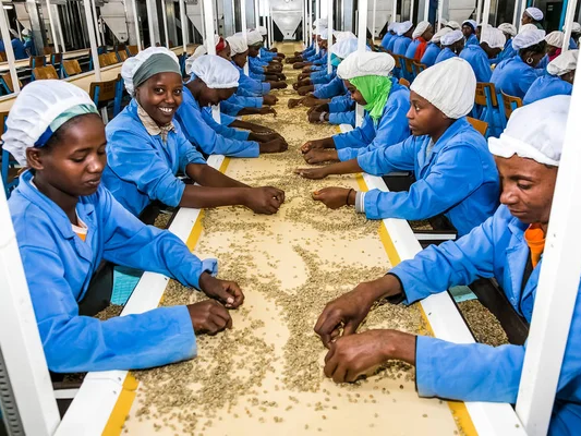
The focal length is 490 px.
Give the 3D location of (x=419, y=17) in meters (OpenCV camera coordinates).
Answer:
(3.45, -5.36, 13.21)

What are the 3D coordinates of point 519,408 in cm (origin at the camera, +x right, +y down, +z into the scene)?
(44, 36, 94)

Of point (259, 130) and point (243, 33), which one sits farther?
point (243, 33)

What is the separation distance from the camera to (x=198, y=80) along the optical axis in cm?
338

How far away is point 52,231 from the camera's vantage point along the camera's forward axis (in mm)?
1231

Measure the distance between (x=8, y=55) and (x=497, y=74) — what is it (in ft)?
17.6

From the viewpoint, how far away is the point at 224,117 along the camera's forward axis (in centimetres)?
401

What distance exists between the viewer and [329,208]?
2113mm

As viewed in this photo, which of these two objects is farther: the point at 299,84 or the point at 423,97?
the point at 299,84

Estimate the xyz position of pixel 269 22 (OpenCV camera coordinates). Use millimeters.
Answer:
(-633, -5982, 15072)

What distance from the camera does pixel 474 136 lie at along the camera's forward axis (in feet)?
6.73

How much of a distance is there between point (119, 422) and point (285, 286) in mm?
643

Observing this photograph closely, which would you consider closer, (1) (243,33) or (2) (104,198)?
(2) (104,198)

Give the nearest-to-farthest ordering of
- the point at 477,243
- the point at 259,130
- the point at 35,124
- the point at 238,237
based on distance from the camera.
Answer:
the point at 35,124 → the point at 477,243 → the point at 238,237 → the point at 259,130

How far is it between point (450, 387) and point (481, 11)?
1107 centimetres

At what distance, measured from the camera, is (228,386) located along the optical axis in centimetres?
108

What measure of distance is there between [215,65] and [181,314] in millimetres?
2420

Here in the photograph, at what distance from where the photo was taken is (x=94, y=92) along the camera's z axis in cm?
481

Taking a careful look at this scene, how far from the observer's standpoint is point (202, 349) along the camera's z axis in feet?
3.96

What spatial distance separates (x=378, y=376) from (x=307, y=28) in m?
15.6

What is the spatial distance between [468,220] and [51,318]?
1.72 m

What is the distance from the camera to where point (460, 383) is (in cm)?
101

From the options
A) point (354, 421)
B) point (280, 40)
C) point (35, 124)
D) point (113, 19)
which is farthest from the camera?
point (280, 40)
